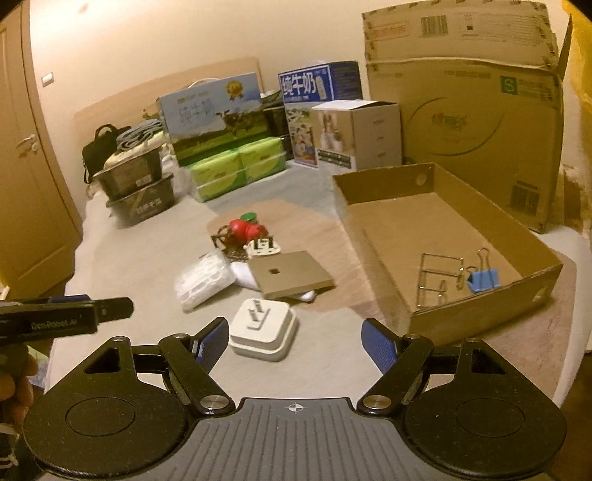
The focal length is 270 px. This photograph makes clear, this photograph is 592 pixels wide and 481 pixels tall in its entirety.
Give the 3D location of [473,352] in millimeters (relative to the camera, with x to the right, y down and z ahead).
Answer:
(58, 32, 72)

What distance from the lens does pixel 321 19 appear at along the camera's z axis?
3.587ft

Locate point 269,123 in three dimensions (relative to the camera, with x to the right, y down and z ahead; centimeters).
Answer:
(-7.6, -39.2, 75.5)

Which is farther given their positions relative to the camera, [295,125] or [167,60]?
[167,60]

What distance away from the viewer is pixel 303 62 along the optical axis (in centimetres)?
139.2

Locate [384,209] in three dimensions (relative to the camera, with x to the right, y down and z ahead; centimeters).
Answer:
(16.1, -8.2, 47.7)

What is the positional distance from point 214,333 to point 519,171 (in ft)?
1.604

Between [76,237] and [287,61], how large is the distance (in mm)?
1809

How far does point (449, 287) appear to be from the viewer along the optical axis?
0.302 meters

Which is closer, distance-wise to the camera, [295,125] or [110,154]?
[295,125]

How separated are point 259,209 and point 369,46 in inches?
17.14

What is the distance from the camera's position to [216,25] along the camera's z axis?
4.543ft

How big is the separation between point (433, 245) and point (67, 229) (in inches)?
78.53

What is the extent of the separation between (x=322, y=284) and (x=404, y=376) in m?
0.267

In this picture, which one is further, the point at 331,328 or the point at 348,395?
the point at 331,328

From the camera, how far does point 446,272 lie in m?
0.322

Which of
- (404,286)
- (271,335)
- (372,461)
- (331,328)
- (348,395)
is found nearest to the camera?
(372,461)

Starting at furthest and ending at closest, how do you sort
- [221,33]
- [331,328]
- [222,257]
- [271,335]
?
[221,33] → [222,257] → [331,328] → [271,335]

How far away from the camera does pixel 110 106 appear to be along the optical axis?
1.236 m

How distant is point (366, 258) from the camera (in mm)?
325

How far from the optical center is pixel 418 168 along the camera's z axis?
0.476 m

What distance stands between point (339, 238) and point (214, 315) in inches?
8.78

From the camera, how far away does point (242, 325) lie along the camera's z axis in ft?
0.914
